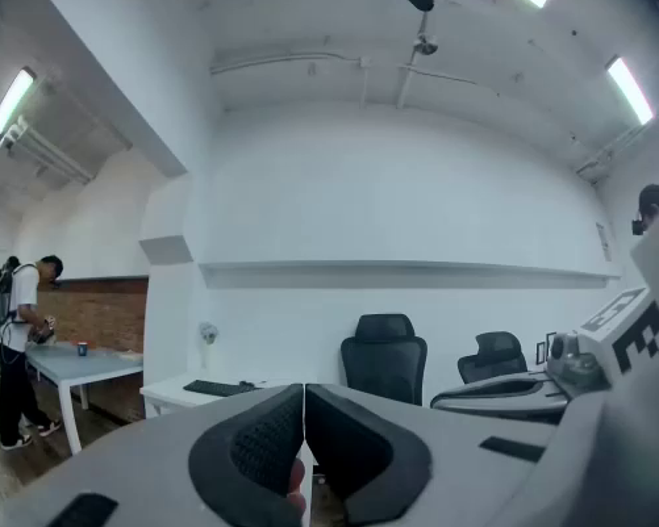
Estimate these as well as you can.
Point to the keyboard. [219, 389]
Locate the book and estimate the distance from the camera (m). Not in the image
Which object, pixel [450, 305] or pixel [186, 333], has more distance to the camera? Pixel [450, 305]
